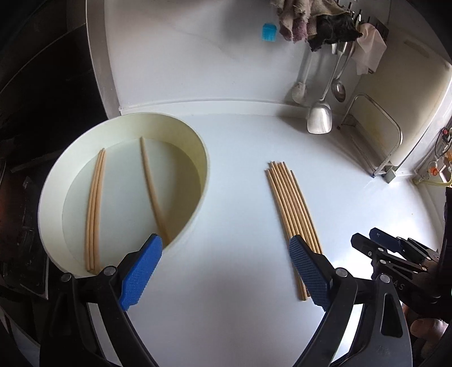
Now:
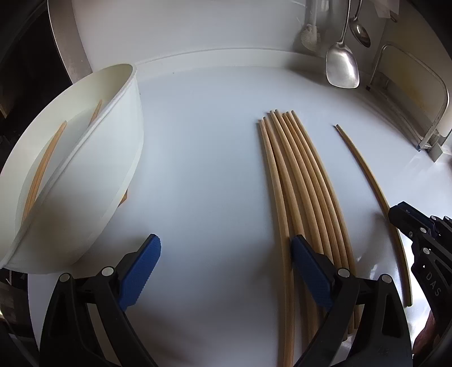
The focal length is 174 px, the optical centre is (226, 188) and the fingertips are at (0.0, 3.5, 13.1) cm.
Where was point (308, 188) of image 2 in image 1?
[297, 222]
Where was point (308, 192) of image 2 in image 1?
[297, 225]
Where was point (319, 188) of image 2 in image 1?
[305, 220]
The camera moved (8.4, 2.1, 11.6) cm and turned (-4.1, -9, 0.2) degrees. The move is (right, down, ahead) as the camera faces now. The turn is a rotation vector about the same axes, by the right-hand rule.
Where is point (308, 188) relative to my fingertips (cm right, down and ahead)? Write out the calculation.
Same point in image 1: (297, 222)
Lens distortion: too large to triangulate
Depth by eye: about 13.7 cm
Right of the camera: about 7.1 cm
Down from the camera: about 0.0 cm
From the fingertips = (right, down, depth) - fingertips = (7.1, 0.0, 13.7) - (0.0, 3.5, 13.1) = (7.1, -3.5, 0.6) cm
Is that point where the fingertips would close? no
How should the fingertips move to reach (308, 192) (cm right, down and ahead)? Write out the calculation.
Same point in image 1: (297, 225)
Lens distortion: too large to triangulate
Depth by eye: about 13.6 cm
Right of the camera: about 7.0 cm
Down from the camera: about 0.3 cm
From the fingertips = (right, down, depth) - fingertips = (7.0, 0.3, 13.6) - (0.0, 3.5, 13.1) = (7.0, -3.2, 0.5) cm
Is that point where the fingertips would close? no
